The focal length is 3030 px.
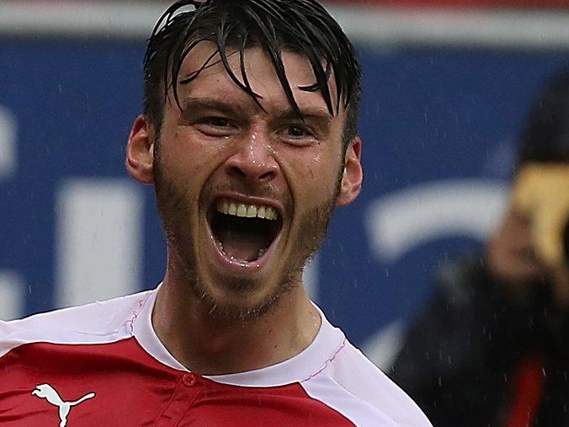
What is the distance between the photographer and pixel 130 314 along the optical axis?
202 inches

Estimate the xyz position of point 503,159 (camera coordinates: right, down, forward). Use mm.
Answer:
(649, -159, 8995)

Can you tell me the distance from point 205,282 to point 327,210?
23cm

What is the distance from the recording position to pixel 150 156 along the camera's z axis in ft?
16.6

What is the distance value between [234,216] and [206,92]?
0.43 meters

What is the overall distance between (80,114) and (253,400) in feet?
13.1

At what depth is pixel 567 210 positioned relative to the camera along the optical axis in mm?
9091

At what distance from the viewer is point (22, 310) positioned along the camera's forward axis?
8.58 m

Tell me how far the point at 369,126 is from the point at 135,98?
2.27 feet

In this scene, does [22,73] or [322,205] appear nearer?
[322,205]

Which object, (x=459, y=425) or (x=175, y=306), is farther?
(x=459, y=425)

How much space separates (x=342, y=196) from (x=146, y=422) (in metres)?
0.55

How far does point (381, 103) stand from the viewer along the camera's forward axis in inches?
350

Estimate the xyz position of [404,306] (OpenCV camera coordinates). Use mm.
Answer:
(351, 271, 8888)

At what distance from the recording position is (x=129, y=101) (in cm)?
870

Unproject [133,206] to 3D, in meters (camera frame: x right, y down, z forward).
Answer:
(-0.43, -0.02, 8.71)

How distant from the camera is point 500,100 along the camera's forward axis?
29.5ft

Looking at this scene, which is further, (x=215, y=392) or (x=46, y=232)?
(x=46, y=232)

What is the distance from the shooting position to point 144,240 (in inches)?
343

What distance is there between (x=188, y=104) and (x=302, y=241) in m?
0.29

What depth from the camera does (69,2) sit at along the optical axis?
28.2 ft
